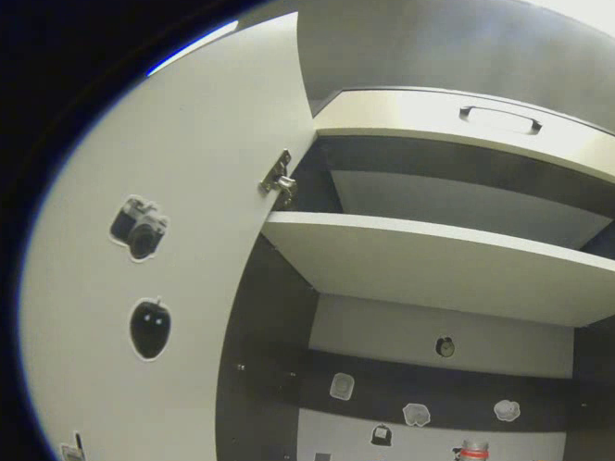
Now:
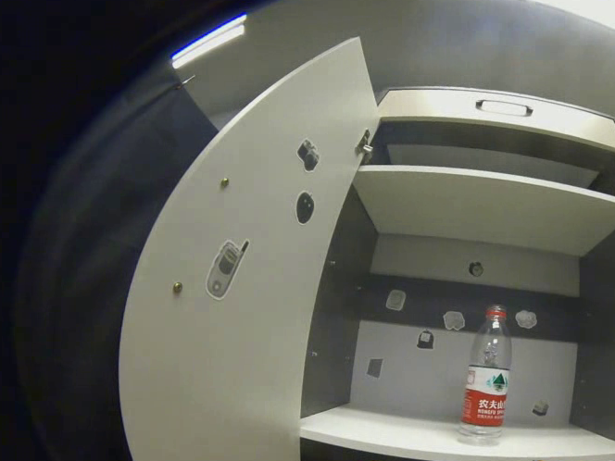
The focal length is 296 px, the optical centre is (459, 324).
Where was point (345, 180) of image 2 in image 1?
[242, 245]
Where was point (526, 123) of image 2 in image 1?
[529, 145]
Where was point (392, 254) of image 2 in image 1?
[336, 323]
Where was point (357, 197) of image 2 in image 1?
[277, 253]
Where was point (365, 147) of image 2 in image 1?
[281, 181]
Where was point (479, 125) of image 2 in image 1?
[463, 145]
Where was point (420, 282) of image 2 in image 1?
[372, 364]
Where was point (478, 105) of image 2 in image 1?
[464, 113]
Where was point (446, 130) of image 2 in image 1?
[413, 152]
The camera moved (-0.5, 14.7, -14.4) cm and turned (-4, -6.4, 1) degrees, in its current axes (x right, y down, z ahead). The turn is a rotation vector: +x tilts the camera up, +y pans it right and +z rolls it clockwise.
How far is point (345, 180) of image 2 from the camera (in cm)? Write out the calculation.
Same point in image 1: (242, 245)
Lens distortion: too large to triangulate
Depth by eye ~ 36.2 cm
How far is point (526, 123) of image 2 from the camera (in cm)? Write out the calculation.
Same point in image 1: (529, 145)
Lens distortion: too large to triangulate
Depth by eye ~ 41.6 cm
